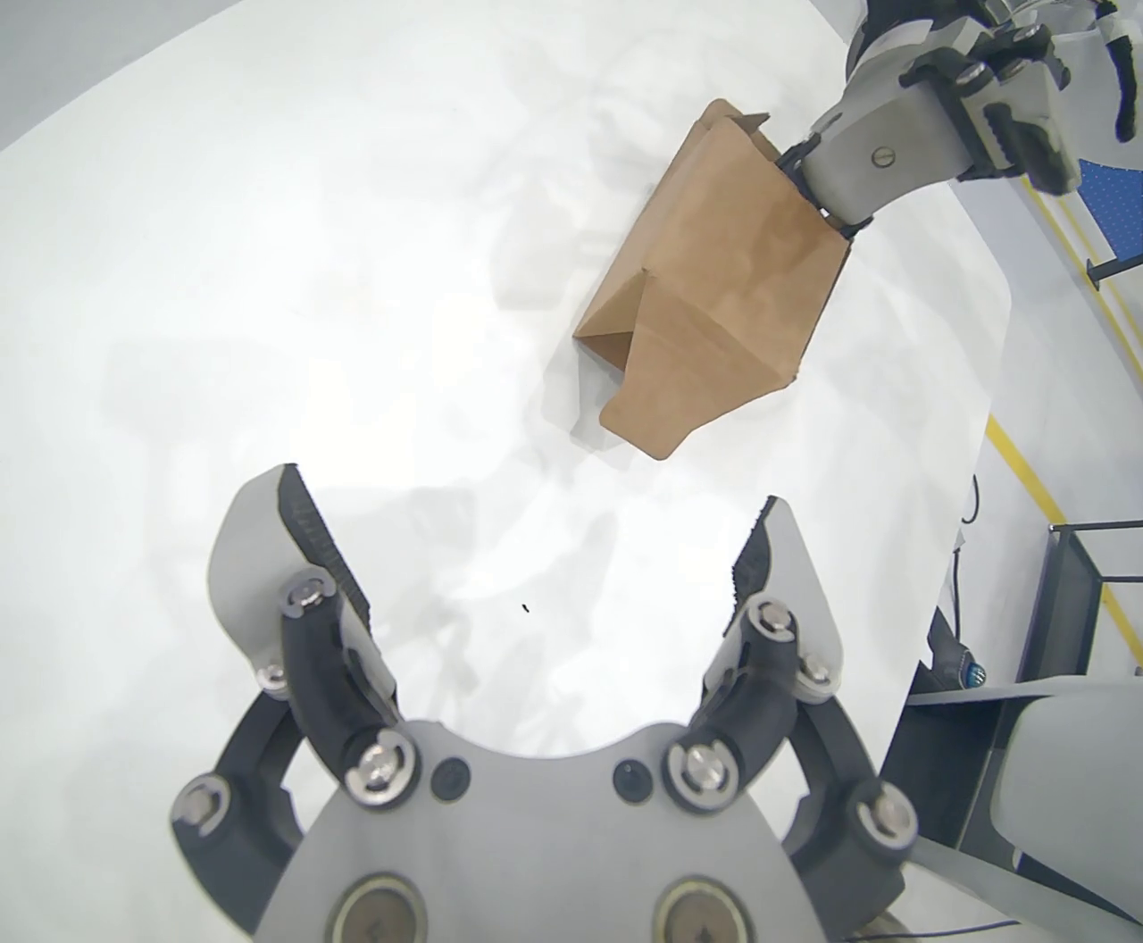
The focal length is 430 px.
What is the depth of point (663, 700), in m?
0.22
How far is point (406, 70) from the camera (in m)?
0.21
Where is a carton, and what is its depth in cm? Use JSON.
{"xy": [714, 295], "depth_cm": 16.3}
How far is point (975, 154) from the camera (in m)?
0.13
